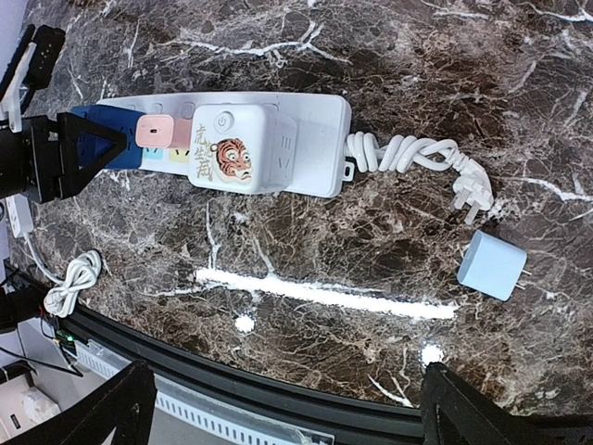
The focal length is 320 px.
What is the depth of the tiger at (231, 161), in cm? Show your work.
Real span ~ 2.6 cm
Edges: (231, 139), (231, 180)
Span in pixels = 180 - 139 = 41 px
Distance from the camera = focal length * real span / span in pixels = 320 * 2.6 / 41 = 20.3 cm
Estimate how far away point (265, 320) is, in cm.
30.3
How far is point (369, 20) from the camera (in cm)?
23.1
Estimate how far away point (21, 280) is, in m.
0.507
